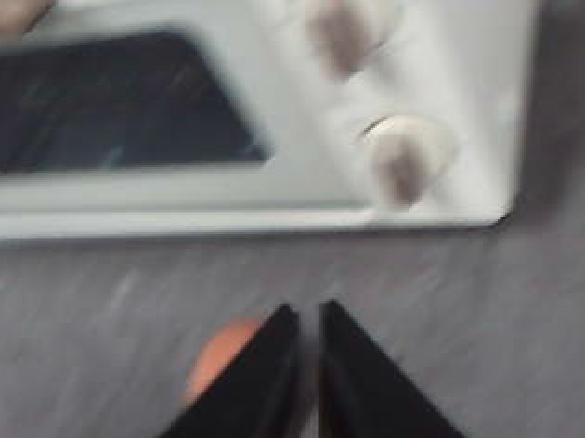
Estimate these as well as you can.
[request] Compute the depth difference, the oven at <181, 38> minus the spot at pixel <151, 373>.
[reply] -0.090 m
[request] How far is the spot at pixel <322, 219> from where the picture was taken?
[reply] 0.403 m
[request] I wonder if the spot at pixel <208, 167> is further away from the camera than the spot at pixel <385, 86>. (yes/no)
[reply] yes
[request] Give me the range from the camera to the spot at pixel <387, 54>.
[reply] 0.303 m
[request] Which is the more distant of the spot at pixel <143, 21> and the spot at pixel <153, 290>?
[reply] the spot at pixel <153, 290>
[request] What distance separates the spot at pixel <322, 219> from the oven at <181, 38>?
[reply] 0.118 m
